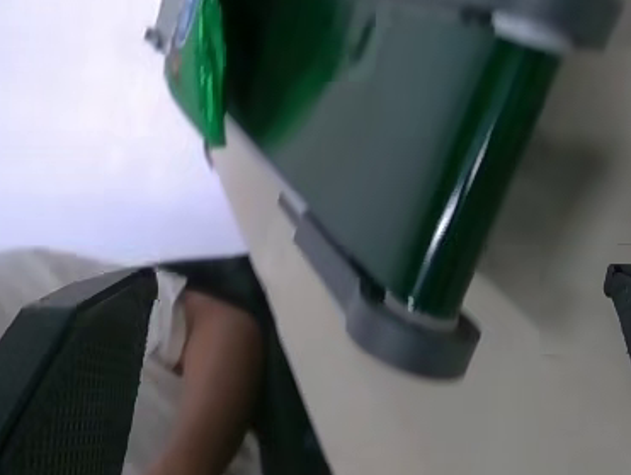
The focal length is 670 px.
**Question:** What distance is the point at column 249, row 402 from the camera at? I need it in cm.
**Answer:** 71.8

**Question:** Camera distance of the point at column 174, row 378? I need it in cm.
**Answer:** 77.4

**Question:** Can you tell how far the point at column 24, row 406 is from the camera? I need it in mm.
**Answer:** 64

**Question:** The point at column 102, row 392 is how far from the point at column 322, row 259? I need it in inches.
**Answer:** 5.5

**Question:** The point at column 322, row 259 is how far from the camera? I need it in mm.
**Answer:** 219

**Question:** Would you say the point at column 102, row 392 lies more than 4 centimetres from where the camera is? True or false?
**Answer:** true

